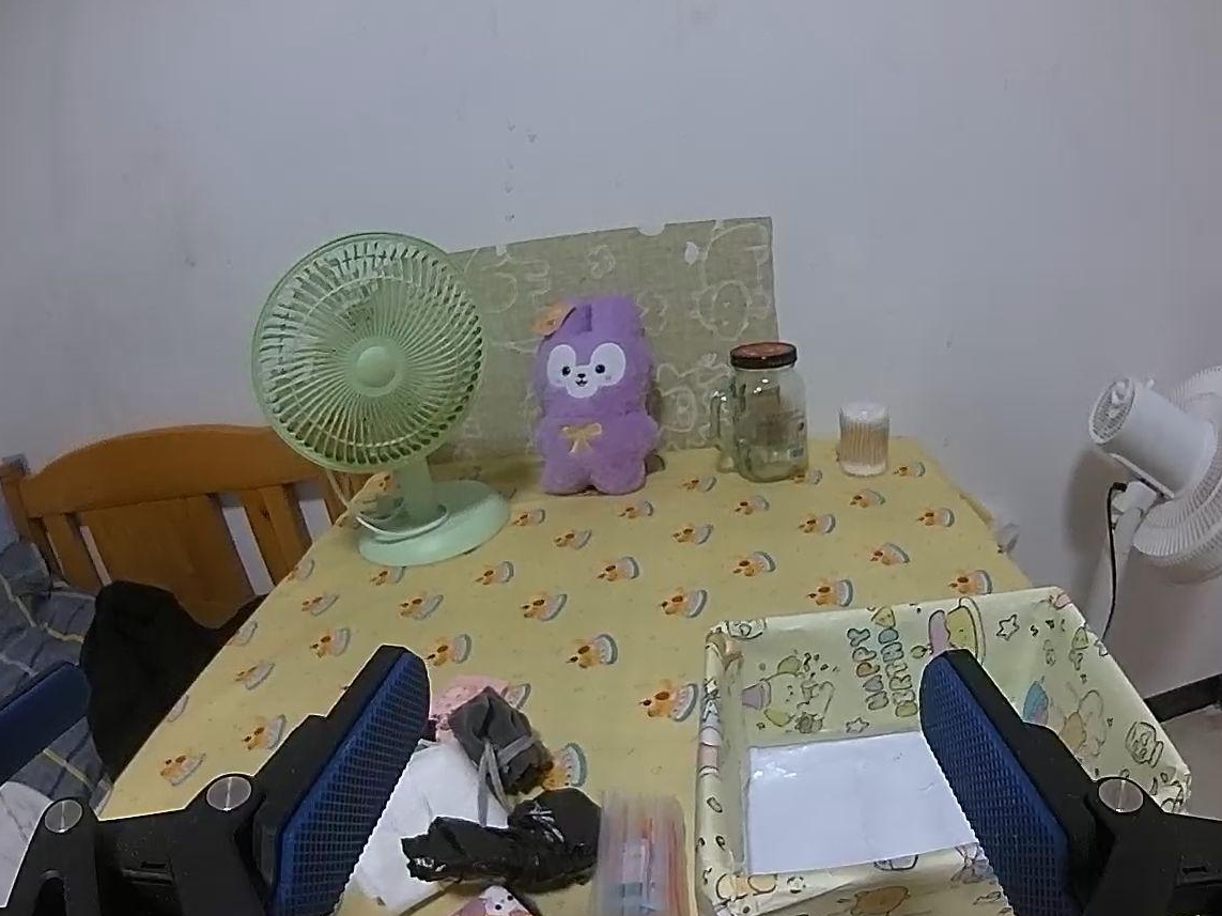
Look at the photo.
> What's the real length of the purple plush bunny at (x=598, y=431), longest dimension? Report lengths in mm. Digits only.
224
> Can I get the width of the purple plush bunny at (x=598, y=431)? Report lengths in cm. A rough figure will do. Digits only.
12
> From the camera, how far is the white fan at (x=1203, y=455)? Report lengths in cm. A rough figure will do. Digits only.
61
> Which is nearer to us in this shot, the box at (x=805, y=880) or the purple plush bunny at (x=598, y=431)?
box
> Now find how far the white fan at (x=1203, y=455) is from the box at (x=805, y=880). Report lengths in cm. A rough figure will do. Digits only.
76
